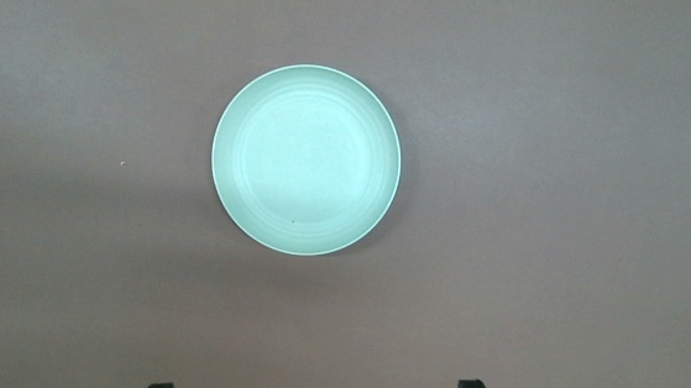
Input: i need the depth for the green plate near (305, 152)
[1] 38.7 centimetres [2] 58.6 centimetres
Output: [2]
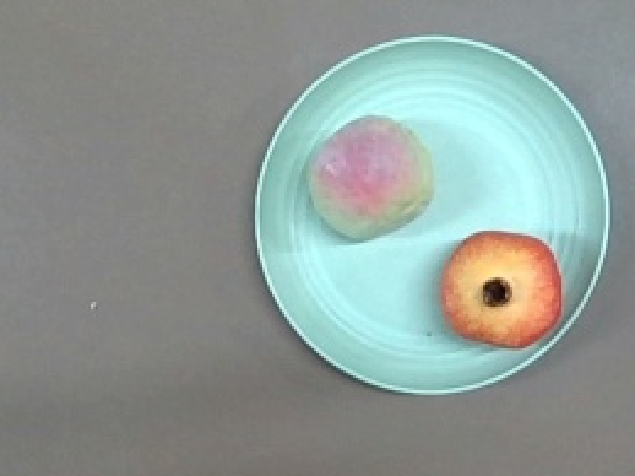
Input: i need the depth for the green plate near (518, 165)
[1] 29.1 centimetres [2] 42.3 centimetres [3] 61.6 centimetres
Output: [3]
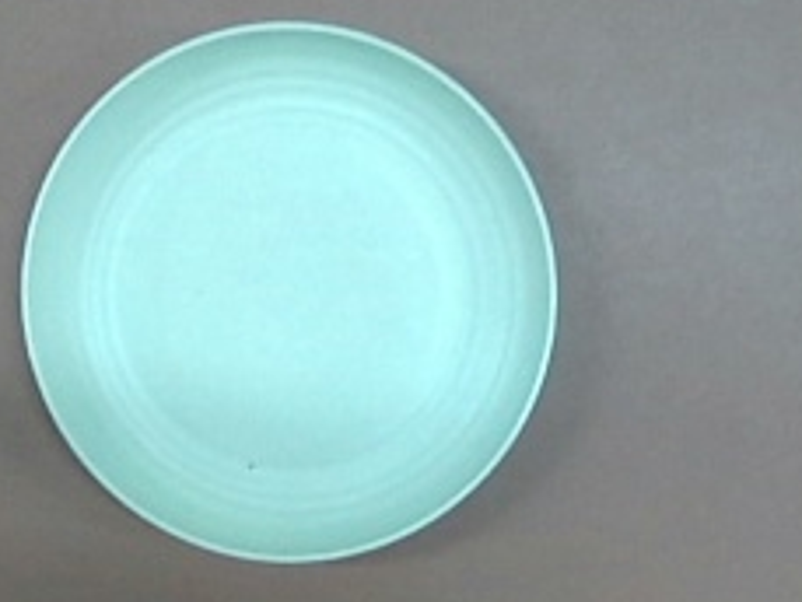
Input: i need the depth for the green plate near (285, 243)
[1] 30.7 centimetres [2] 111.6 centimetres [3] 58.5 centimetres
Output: [3]
